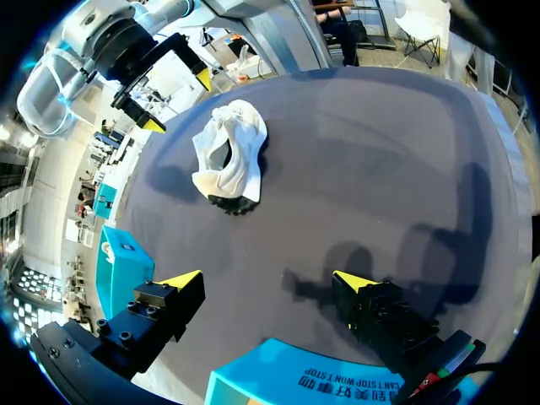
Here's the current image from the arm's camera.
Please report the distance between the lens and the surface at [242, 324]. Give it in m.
0.270

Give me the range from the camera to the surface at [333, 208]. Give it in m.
0.266

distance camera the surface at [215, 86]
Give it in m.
2.365

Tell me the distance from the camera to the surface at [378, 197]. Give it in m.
0.236

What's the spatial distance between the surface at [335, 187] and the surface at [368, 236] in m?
0.095

